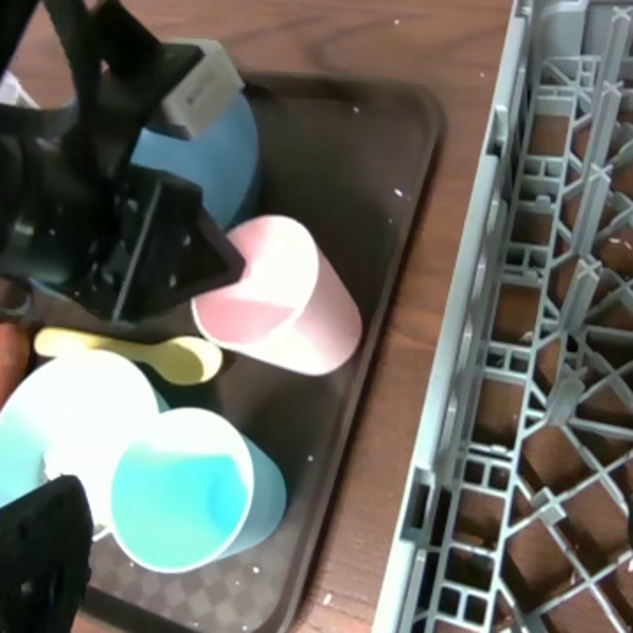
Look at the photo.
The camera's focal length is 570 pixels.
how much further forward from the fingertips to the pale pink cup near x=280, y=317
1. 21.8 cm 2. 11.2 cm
1
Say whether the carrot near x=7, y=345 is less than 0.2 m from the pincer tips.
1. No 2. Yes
1
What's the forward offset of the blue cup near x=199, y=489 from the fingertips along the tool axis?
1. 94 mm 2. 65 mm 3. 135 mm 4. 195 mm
4
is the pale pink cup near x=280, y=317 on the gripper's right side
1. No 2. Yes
1
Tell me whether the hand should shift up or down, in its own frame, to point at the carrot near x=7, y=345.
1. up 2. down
2
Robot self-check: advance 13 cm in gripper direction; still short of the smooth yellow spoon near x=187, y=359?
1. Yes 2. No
1
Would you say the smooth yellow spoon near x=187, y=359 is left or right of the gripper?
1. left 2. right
1
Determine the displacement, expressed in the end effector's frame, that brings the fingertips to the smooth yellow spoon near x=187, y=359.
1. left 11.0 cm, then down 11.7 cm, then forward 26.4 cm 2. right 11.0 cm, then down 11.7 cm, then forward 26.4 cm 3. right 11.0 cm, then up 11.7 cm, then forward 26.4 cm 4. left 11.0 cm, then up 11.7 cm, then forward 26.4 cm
1
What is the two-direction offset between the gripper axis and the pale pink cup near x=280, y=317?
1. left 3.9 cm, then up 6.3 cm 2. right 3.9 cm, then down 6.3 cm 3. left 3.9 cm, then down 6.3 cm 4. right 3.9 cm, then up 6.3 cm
3
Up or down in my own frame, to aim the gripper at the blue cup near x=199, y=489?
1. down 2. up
1
